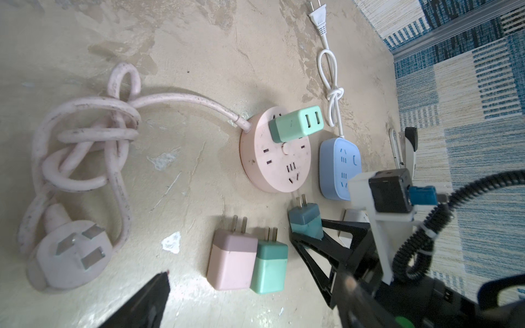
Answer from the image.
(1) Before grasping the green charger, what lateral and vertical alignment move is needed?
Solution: The offset is 45 millimetres right and 35 millimetres up.
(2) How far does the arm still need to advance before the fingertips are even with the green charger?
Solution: The green charger is 116 millimetres ahead.
